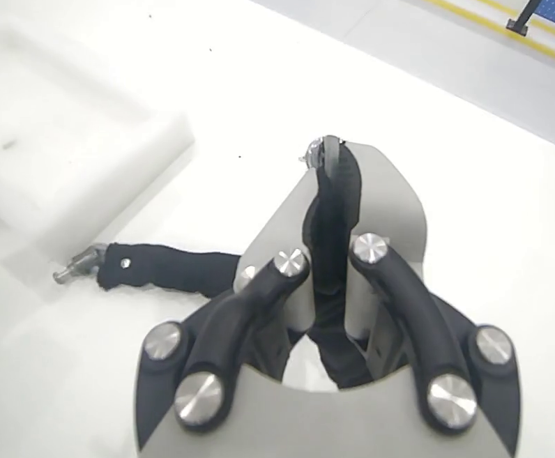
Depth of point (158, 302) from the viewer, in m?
Looks like 0.287 m.

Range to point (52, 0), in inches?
Roughly 17.2 in.

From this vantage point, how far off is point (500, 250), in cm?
It's about 30.8 cm away.

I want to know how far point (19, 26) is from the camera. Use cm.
Approximately 40.5 cm.

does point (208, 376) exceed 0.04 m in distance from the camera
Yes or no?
Yes.

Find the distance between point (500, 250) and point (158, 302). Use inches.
Somewhere around 12.3 in.

